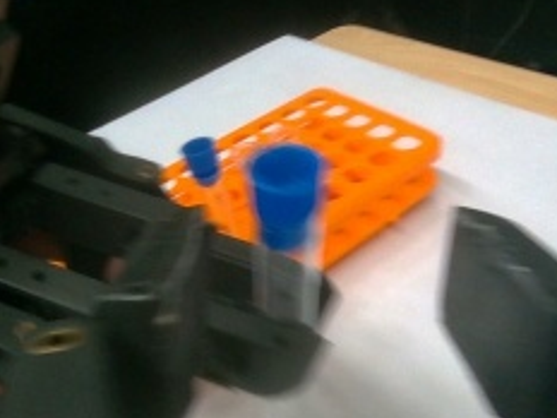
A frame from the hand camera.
Of the point at (195, 152) and the point at (282, 164), the one farther from the camera is the point at (195, 152).
Depth-wise, of the point at (200, 6) and the tube at (289, 282), the nearer is the tube at (289, 282).
The direct distance between the tube at (289, 282) and the point at (13, 344) works out to 6.2 centimeters.
Seen from the camera, the point at (375, 58) lies at a depth of 58.0 centimeters.
The point at (13, 344) sits deeper in the scene than the point at (169, 359), by 4.0 centimeters.
The distance from the camera to the point at (358, 224) is 32.4 centimeters.
The vector from the point at (169, 359) to the point at (282, 164) has a length of 4.6 centimeters.
